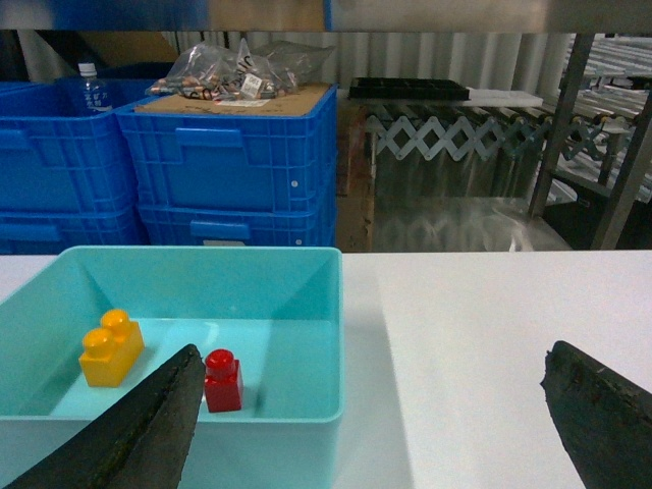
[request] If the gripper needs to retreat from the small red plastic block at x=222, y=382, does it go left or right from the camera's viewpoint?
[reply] right
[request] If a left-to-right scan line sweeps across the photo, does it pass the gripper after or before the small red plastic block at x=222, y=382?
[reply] after
